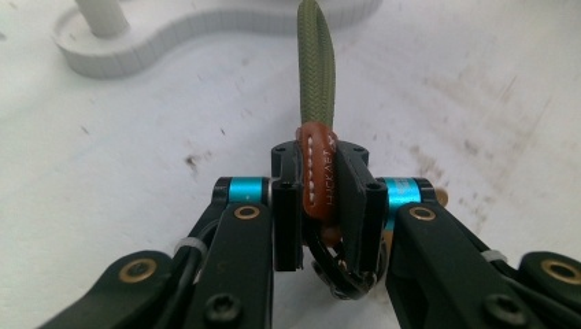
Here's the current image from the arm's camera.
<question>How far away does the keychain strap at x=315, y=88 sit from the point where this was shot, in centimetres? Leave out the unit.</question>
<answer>11.5</answer>
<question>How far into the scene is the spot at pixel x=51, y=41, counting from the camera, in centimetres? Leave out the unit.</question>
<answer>18.2</answer>
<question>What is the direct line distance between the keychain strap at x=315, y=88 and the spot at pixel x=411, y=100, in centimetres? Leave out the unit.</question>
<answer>8.7</answer>
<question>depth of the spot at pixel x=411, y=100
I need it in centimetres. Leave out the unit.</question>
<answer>17.6</answer>
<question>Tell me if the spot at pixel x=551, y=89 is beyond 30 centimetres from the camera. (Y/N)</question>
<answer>N</answer>
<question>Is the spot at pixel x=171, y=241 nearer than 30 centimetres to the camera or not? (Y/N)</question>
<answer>Y</answer>
